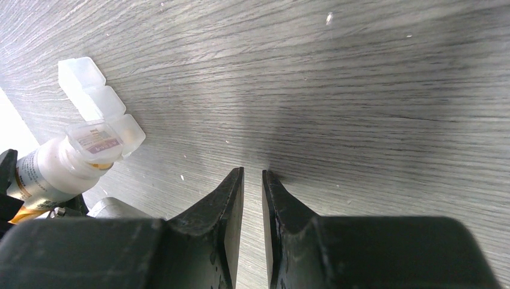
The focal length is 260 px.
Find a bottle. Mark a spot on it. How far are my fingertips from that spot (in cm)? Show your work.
Where the fingertips would meet: pixel (251, 174), depth ≈ 14.9 cm
Bottle: pixel (61, 170), depth ≈ 19.5 cm
Ahead = object depth − fingertip depth = 19.5 − 14.9 = 4.6 cm
Right of the fingertips ≈ -14.5 cm
Down from the fingertips ≈ 0.2 cm
Total distance = √(ahead² + right² + down²) = √(4.6² + (-14.5)² + 0.2²) = 15.2 cm
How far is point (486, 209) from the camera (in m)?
0.089
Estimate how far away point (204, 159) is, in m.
0.186
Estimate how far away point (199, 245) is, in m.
0.046
